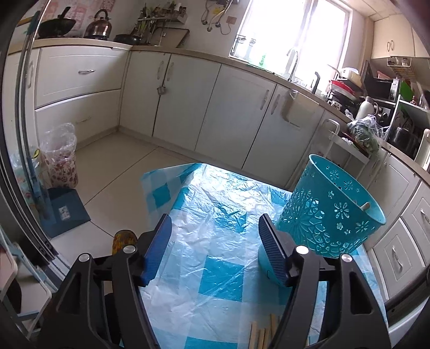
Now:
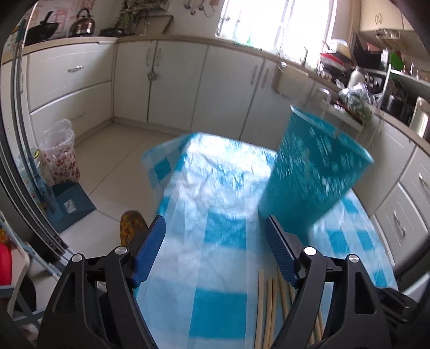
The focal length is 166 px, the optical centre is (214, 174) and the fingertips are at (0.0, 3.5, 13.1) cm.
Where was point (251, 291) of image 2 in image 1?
[243, 340]
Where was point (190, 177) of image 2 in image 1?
[190, 217]
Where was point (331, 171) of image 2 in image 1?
[343, 234]
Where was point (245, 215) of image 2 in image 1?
[244, 262]
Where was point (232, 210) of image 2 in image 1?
[230, 256]
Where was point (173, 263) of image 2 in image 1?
[165, 312]
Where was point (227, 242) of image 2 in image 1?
[223, 292]
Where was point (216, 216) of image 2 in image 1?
[214, 263]
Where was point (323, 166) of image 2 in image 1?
[336, 230]
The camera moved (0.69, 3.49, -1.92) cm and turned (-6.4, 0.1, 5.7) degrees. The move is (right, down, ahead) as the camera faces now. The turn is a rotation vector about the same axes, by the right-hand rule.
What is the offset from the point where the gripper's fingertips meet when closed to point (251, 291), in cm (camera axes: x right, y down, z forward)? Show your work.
Same point in image 1: (243, 340)
Lens distortion: too large to triangulate
Estimated depth ≈ 14.4 cm
Right of the camera ≈ 4.1 cm
Down from the camera ≈ 12.8 cm
Offset = (right, down, depth) - fingertips = (4.1, 12.8, 14.4) - (0.0, 3.5, 13.1) = (4.1, 9.3, 1.3) cm
Would closing now pinch that exact spot? no
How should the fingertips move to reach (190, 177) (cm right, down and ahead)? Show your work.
Same point in image 1: (190, 217)
Lens distortion: small
With the camera's turn undone = (190, 217) rotated by (6.4, -0.1, -5.7) degrees = (194, 200)
Shift in y = 200 - 177 = 23 px
Pixels from centre = 200 - 174 = 26 px
Depth = (focal length · move down - pixels from centre · move ahead) / shift = (166 · 3.49 - 26 · (-1.92)) / 23 = (579.34 - (-49.92)) / 23 = 629.26 / 23 = 27.4 cm
Right of the camera = (x - centre x) · depth / focal length = (190 - 214) · 27.4 / 166 = -4.0 cm
Down from the camera = (y - centre y) · depth / focal length = (177 - 174) · 27.4 / 166 = 0.5 cm
Offset = (right, down, depth) - fingertips = (-4.0, 0.5, 27.4) - (0.0, 3.5, 13.1) = (-4.0, -3.0, 14.3) cm
Would closing now pinch that exact spot? no
